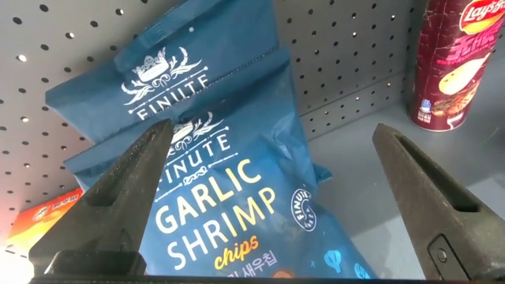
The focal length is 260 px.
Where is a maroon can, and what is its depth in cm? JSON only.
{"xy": [457, 64], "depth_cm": 26.6}
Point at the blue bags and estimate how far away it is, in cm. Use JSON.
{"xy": [229, 181], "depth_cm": 18.5}
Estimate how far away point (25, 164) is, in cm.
29.4
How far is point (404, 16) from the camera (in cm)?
30.1
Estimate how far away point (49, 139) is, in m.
0.28
